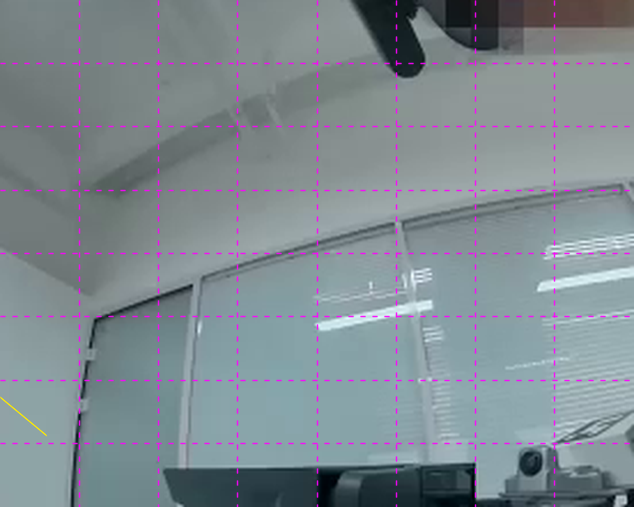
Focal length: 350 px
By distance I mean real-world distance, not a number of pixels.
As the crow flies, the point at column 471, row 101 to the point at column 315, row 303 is 4.5 ft.
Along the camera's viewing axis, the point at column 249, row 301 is 5.3 ft out.
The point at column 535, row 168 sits 4.7 ft from the camera.
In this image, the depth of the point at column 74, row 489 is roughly 4.8 ft.
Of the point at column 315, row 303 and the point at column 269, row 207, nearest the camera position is the point at column 315, row 303.
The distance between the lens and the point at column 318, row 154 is 6.5 ft.
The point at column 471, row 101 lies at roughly 5.9 ft from the camera.
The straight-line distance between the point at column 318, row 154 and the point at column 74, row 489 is 7.8 ft.
